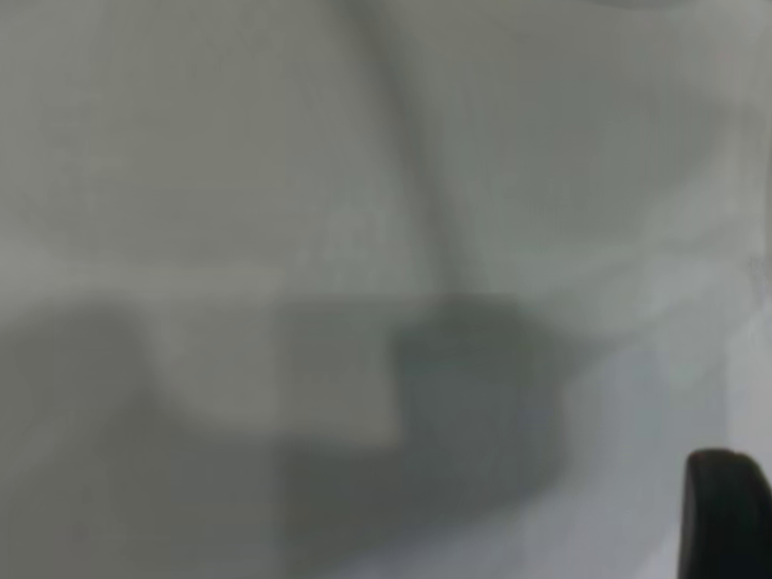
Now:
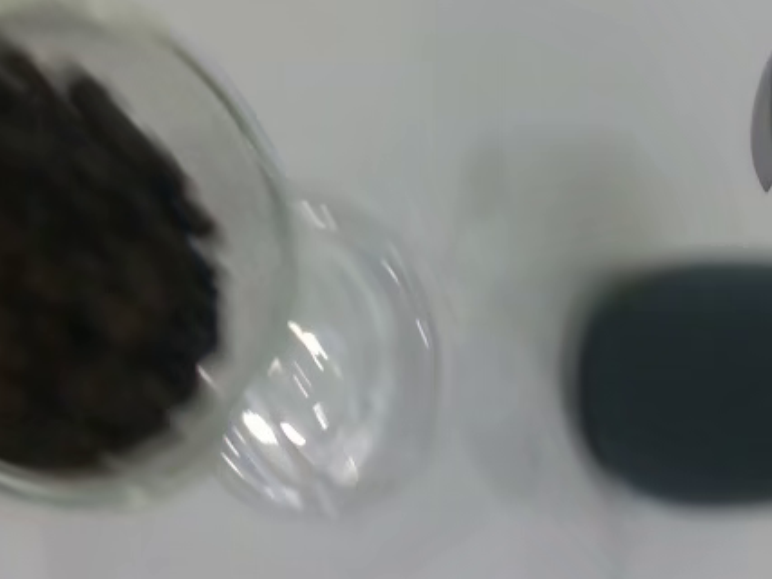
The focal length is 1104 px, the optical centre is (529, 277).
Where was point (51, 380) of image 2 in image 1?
out of view
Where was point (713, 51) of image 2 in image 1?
out of view
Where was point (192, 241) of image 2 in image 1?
out of view
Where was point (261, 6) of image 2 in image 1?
out of view
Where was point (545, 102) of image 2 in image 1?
out of view
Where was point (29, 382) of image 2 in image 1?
out of view
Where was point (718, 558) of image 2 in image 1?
out of view
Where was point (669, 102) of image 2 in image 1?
out of view
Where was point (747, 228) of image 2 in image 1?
out of view
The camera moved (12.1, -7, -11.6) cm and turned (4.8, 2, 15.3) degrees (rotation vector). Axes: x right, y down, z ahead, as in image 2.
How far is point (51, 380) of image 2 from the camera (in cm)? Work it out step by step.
Same point in image 1: out of view, so can't triangulate
Depth ≈ 19.6 cm
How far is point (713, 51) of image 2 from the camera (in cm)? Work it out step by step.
Same point in image 1: out of view, so can't triangulate
Depth ≈ 51.2 cm
